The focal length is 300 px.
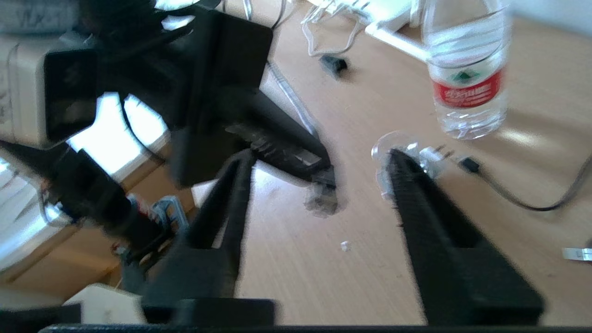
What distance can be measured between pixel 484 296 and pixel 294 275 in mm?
318

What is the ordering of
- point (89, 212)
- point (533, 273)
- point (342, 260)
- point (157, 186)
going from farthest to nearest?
point (157, 186), point (89, 212), point (342, 260), point (533, 273)

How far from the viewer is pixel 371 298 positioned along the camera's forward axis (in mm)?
309

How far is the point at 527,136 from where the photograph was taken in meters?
0.325

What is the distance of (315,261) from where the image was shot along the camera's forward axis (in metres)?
0.356

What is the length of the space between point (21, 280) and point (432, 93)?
198.6 cm

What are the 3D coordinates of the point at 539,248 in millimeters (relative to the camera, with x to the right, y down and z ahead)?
(223, 74, 269)

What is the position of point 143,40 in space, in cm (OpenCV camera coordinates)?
(-8.9, -7.4, 17.3)

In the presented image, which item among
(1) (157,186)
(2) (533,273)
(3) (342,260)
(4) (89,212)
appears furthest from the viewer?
(1) (157,186)

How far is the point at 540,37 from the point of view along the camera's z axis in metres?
0.382

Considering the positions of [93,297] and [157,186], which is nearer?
[93,297]

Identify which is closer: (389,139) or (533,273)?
(533,273)

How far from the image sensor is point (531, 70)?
36.4cm

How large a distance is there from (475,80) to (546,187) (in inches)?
5.01

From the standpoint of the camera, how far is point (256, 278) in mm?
381

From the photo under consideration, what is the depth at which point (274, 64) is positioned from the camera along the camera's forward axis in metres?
0.639

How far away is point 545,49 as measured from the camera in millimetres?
370

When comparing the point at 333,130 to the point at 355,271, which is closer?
the point at 355,271

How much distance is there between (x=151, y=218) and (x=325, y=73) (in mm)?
429

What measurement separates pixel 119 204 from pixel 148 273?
0.151 metres

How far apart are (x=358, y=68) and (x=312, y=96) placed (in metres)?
0.088

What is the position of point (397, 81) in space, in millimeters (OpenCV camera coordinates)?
(148, -127, 435)

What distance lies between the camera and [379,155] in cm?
38.6
